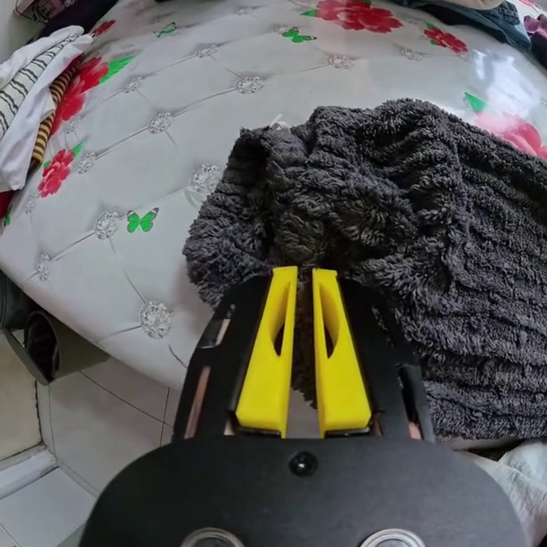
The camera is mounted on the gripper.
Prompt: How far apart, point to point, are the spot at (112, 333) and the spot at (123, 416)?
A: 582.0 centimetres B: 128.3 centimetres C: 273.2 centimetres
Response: B

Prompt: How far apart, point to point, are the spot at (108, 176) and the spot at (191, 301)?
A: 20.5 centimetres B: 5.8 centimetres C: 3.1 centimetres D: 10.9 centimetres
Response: A

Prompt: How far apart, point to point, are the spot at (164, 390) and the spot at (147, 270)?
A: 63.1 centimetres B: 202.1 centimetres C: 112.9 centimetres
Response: C

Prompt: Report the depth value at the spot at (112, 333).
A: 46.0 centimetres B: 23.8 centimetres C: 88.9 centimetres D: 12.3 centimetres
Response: B

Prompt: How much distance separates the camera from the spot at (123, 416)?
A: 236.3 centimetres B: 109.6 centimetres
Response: B

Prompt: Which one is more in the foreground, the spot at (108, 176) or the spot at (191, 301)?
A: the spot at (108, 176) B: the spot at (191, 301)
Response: B

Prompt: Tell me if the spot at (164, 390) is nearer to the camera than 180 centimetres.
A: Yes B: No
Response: A

